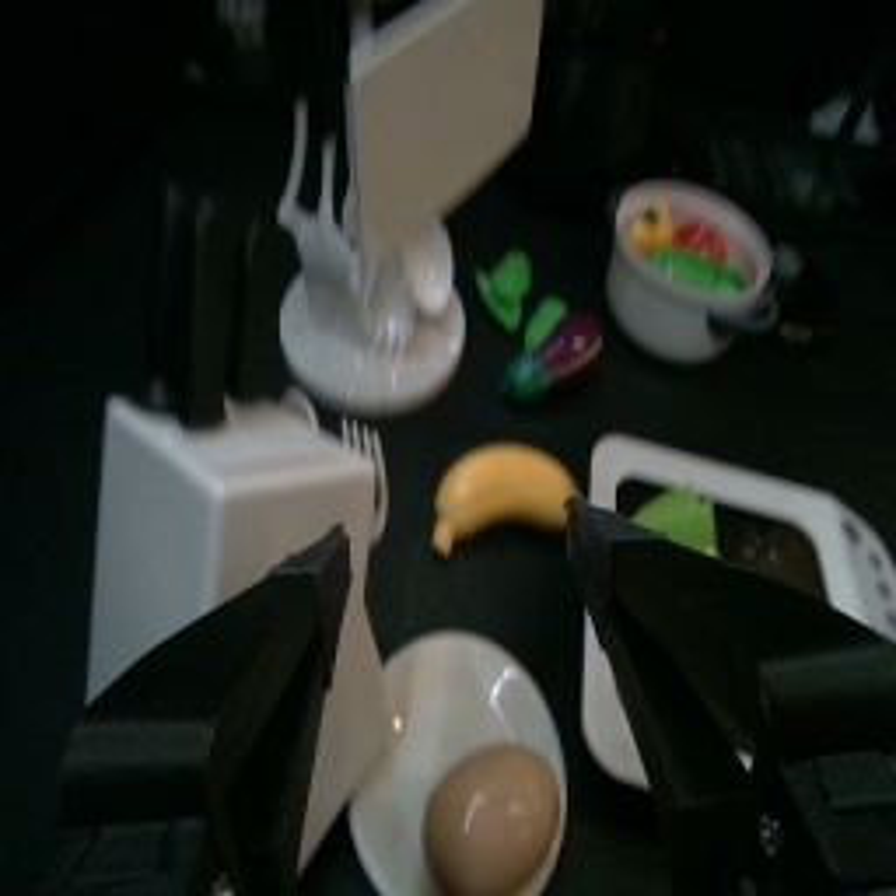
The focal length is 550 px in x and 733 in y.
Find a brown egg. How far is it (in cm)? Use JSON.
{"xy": [491, 820], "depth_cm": 20.4}
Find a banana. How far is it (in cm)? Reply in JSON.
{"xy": [491, 484], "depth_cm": 31.0}
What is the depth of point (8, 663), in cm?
25.5
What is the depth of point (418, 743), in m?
0.247
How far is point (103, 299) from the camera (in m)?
0.398
